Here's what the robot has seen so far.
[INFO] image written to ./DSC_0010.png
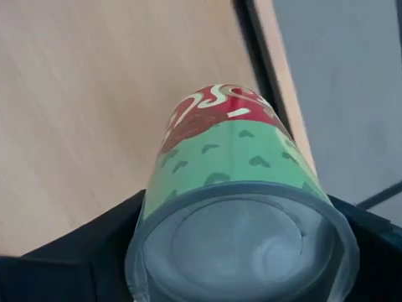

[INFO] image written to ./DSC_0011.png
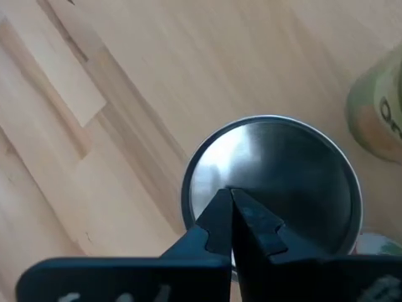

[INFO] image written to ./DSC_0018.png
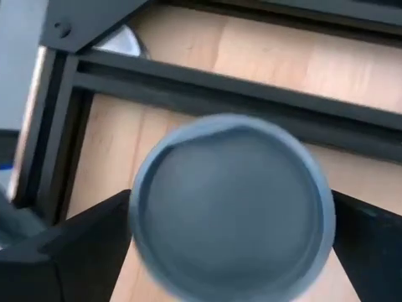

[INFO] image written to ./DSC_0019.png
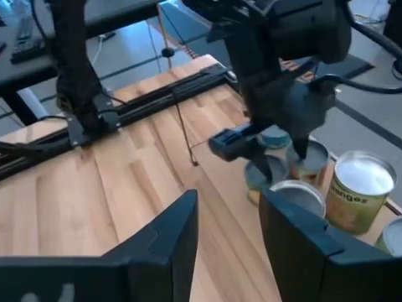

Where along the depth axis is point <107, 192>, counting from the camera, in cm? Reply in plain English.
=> Point <107, 192> appears at a camera distance of 56.2 centimeters.
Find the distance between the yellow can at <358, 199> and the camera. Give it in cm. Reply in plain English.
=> The depth of the yellow can at <358, 199> is 30.9 centimeters.
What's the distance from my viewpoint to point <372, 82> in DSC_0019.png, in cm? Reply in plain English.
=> Relative to the camera, point <372, 82> in DSC_0019.png sits at a depth of 198.0 centimeters.
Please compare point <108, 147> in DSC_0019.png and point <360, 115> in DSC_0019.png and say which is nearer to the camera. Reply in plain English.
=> In the depth comparison of point <108, 147> in DSC_0019.png and point <360, 115> in DSC_0019.png, the closer one is point <108, 147> in DSC_0019.png.
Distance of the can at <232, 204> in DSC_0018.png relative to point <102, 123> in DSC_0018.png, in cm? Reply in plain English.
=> Measured in 3D, the distance from point <102, 123> in DSC_0018.png to the can at <232, 204> in DSC_0018.png is 10.6 centimeters.
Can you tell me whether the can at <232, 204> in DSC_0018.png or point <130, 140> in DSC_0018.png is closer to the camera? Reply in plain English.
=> Between point <130, 140> in DSC_0018.png and the can at <232, 204> in DSC_0018.png, the nearer to the camera turns out to be the can at <232, 204> in DSC_0018.png.
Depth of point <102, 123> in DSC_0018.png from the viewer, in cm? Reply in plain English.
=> From the lens, point <102, 123> in DSC_0018.png is about 16.9 centimeters away.
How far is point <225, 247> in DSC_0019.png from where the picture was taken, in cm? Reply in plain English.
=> The distance from the camera to point <225, 247> in DSC_0019.png comes out to 43.8 centimeters.
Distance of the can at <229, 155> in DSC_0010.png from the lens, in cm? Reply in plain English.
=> The z-distance from the camera to the can at <229, 155> in DSC_0010.png is 7.0 centimeters.
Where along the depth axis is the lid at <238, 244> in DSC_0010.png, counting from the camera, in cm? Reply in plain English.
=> In camera coordinates, the lid at <238, 244> in DSC_0010.png has a depth of 7.8 centimeters.
